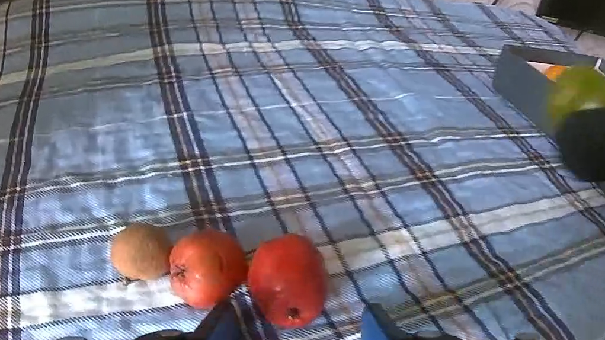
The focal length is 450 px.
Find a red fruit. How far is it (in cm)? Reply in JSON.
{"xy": [288, 272], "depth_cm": 16.0}
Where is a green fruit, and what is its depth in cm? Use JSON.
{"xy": [582, 88], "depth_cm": 9.9}
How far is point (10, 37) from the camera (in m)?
0.300
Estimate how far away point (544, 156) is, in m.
0.291
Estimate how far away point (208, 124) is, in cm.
26.2
